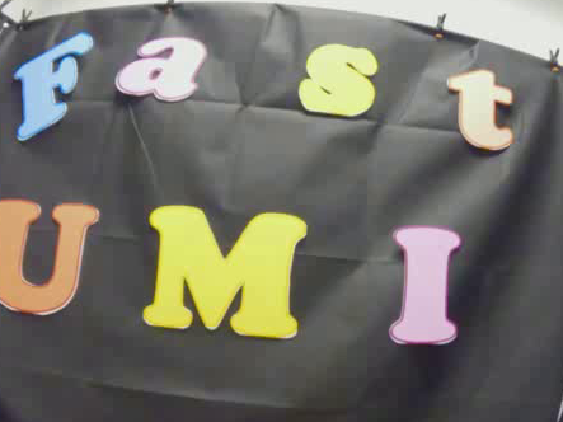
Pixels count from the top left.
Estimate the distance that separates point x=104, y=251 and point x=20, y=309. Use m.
0.290 meters
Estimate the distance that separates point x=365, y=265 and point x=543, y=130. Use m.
0.701 meters
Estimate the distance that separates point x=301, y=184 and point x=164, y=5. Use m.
0.813 meters
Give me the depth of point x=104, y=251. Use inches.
35.9 inches
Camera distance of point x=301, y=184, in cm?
94.9 centimeters
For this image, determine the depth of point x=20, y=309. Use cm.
84.2 centimeters
